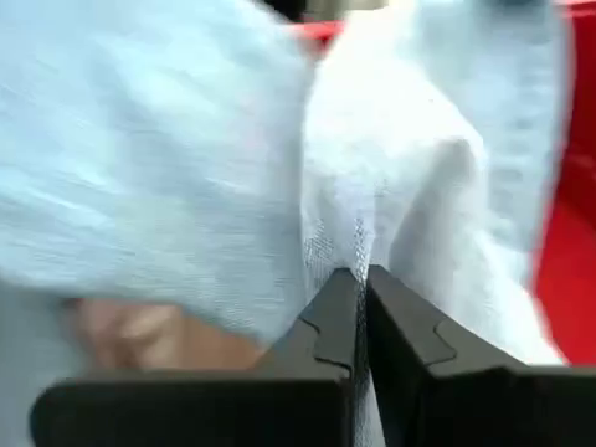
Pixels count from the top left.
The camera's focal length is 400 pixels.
Figure out the depth difference between the point at column 560, row 212 and the closer point at column 424, row 425
Give it in mm. No need to be exact. Spell it out.
four hundred eighty millimetres

Along the viewing direction, how far away is the point at column 394, row 366 (mm)? No need to be exact. Spell it out.
seventy-one millimetres

Depth estimate for the point at column 392, row 304, please. Give it in mm. No need to be exact. Spell it out.
eighty-two millimetres

What's the z-distance of the point at column 422, row 306 from the camera (mm)? No need to be exact. Spell it out.
eighty-three millimetres

How far does the point at column 395, row 422 lie from the point of view of this shot (mm)? No need to be exact. Spell it out.
seventy-one millimetres

Is the point at column 337, row 320 nearer than 160 millimetres to the camera or not?
yes

